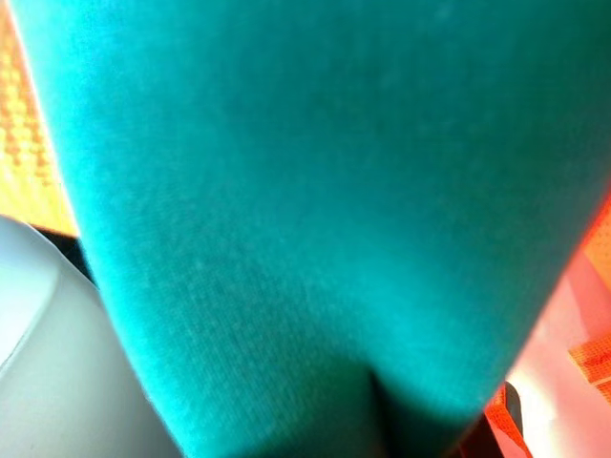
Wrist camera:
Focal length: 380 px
From the viewpoint of this photo, the point at (356, 120) is 2 inches away.
The point at (297, 16) lies at roughly 2 inches from the camera.
Relative to the camera, the point at (520, 25) sits at a depth of 2 inches.
Seen from the camera, the point at (592, 152) lies at a depth of 2 inches.
The depth of the point at (357, 135) is 2 inches.
Seen from the camera, the point at (493, 285) lies at a depth of 2 inches.
